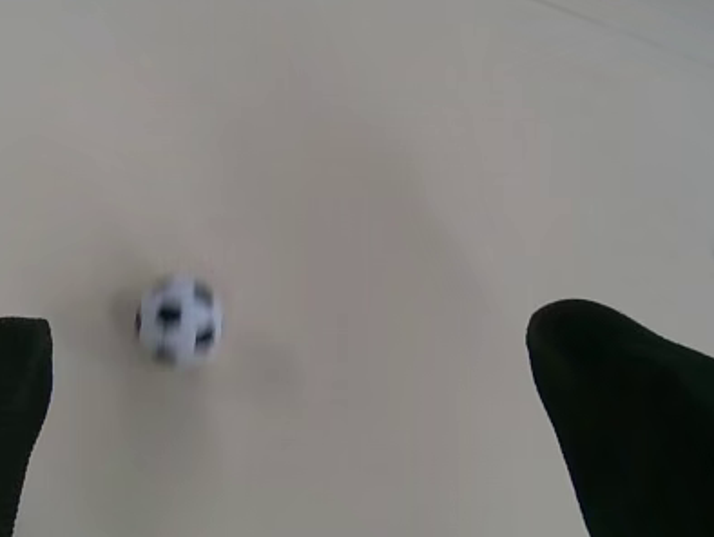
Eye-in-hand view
Out of the ball and the point at [618, 438], which is closer in? It may not be in the frame, in which case answer "null".
The point at [618, 438].
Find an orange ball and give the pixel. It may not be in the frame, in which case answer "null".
null
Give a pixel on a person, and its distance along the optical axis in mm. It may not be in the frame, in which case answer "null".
null
